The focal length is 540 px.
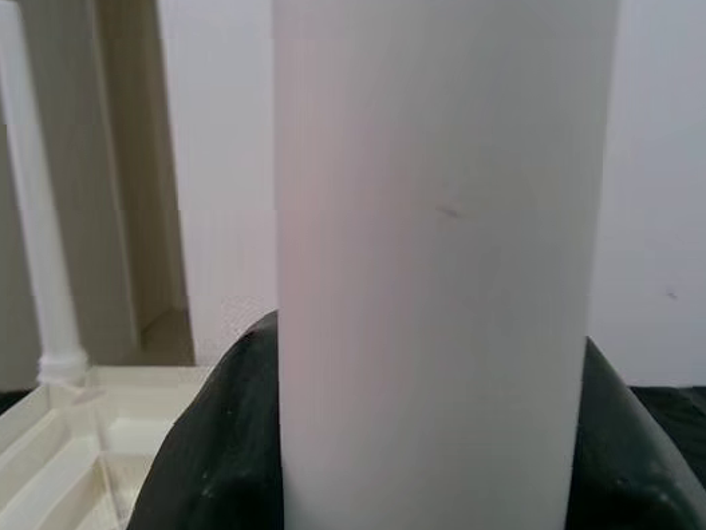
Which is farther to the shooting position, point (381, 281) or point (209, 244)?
point (209, 244)

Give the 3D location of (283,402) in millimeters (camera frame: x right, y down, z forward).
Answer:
(-8, 15, 61)

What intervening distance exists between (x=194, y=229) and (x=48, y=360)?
0.20 metres

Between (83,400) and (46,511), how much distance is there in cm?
15.9

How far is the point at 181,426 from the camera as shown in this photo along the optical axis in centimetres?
6.3

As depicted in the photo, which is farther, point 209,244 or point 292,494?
point 209,244

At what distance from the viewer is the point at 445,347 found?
55 millimetres

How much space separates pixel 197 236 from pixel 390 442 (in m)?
0.56

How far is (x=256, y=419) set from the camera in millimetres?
62

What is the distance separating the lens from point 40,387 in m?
0.54

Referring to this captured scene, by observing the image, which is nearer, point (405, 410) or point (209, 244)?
point (405, 410)

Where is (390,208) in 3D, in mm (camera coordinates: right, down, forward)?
(4, -6, 55)

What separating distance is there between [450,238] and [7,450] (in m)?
0.54

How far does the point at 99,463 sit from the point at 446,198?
1.616ft

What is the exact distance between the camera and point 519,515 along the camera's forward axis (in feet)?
0.19

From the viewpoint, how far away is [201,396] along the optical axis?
67 millimetres

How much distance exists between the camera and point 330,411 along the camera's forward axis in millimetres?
57

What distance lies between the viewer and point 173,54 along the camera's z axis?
21.89 inches

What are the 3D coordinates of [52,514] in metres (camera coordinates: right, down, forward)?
(-0.219, 0.182, 0.392)

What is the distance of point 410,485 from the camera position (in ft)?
0.18
